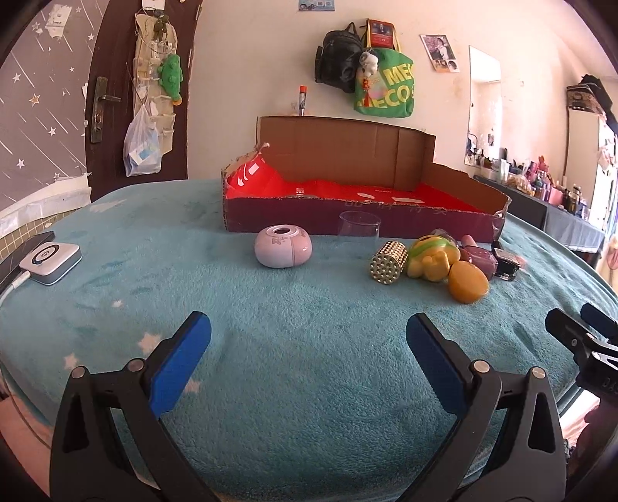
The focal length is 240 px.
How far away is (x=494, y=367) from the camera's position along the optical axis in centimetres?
9.1

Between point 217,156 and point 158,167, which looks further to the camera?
point 217,156

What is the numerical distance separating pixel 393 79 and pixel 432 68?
41.2 cm

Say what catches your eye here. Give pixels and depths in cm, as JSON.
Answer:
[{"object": "yellow-green toy", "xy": [429, 257], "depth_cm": 16.5}, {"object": "pink round case", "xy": [283, 252], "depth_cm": 17.3}, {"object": "cardboard box", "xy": [296, 217], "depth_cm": 23.2}, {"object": "gold studded cylinder", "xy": [388, 263], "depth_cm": 16.6}]

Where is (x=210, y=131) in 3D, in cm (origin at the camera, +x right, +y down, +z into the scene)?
(-57.0, -68.0, 121.8)

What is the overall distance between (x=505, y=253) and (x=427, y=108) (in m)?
1.32

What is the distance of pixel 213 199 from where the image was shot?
355 millimetres

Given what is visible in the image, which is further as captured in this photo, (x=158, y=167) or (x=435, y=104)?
(x=435, y=104)

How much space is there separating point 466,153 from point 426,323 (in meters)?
1.60

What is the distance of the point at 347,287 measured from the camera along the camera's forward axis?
0.17 metres

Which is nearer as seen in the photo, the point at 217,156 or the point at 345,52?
the point at 345,52

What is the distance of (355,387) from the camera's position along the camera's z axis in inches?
3.64

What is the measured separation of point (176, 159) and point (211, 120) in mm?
307

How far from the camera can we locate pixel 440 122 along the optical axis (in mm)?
1126

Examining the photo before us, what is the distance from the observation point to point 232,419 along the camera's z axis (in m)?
0.07

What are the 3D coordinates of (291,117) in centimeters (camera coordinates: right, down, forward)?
(-2.9, -24.9, 41.1)

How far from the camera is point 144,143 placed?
0.74 metres

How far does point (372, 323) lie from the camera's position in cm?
13.3
